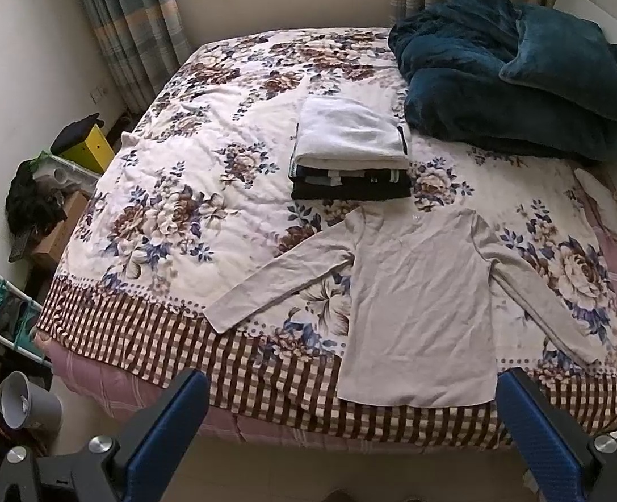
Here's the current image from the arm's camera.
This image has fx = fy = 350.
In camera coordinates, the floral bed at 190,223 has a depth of 0.887 metres.
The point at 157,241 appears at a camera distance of 0.871 metres.
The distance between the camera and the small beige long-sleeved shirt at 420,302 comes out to 0.665 metres.
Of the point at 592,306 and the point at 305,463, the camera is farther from the point at 305,463.
